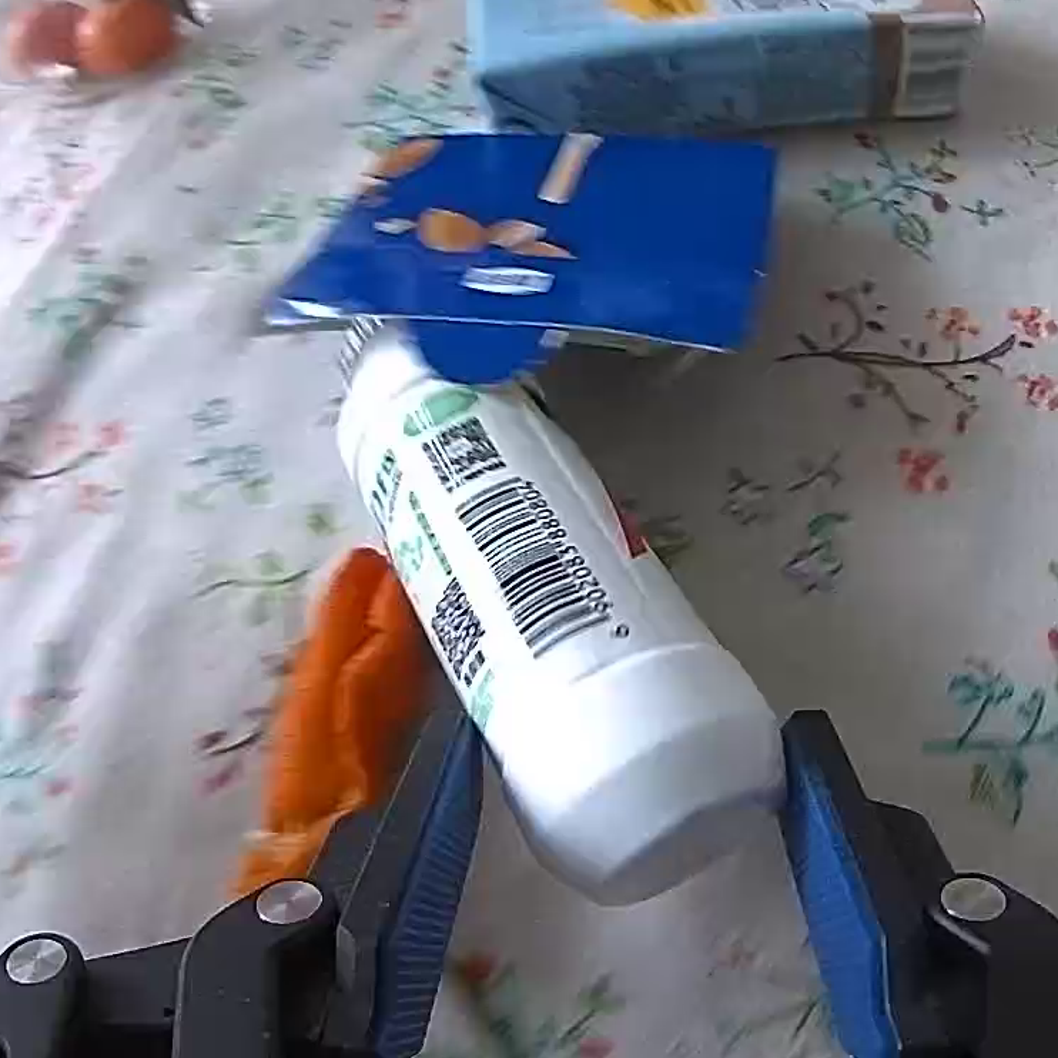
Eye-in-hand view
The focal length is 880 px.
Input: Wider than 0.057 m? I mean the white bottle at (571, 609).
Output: no
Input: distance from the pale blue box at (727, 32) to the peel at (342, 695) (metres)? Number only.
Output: 0.155
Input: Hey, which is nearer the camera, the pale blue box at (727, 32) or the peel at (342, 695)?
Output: peel
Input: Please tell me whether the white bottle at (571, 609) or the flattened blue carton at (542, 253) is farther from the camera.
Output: flattened blue carton
